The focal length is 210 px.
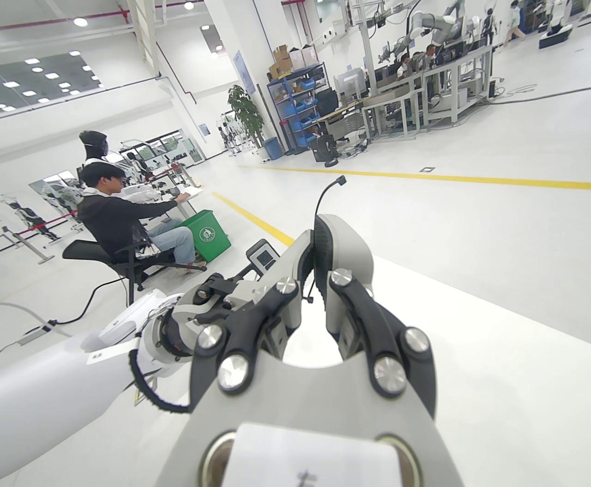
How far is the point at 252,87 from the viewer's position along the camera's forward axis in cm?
463.4

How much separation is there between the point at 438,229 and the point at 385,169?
4.620ft

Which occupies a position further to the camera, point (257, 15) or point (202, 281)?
point (257, 15)

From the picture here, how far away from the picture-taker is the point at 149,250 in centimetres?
171.7

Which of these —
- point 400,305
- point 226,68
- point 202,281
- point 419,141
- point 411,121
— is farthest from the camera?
point 226,68

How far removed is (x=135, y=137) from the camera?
5567 millimetres

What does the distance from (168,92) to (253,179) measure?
4.045 metres

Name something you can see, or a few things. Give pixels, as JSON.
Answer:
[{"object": "zip tie", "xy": [340, 181]}]

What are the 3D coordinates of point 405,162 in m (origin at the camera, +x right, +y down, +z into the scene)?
(1.187, -0.839, 2.633)

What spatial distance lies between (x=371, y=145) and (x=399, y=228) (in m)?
2.598

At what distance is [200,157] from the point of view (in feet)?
21.063

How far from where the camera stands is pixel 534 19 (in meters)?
4.512

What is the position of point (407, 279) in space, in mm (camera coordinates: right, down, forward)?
(210, 116, 456)

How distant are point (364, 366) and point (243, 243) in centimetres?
240.1

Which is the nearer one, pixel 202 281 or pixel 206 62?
pixel 202 281

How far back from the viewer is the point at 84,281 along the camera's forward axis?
2.905 metres

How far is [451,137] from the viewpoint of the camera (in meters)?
2.766

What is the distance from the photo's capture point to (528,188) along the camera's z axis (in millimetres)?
1501
